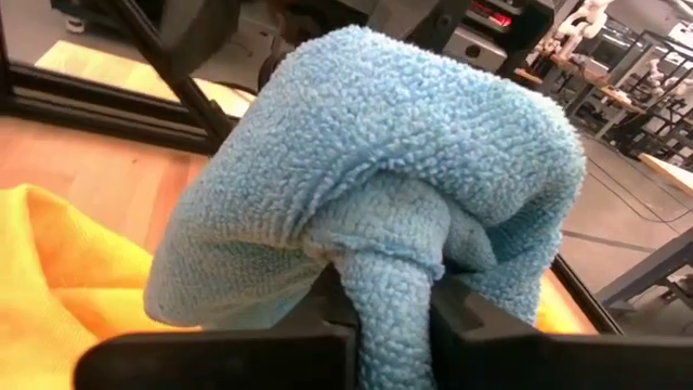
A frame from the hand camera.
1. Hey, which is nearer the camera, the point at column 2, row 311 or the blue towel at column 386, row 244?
the blue towel at column 386, row 244
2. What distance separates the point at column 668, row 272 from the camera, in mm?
It's about 1697 millimetres away.
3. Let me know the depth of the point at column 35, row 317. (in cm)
20.0 centimetres.
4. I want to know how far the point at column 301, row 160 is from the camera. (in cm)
7.4 centimetres.
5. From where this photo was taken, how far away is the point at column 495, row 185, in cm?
I'd estimate 7.4 centimetres.
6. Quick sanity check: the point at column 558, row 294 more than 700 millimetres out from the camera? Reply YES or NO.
NO.
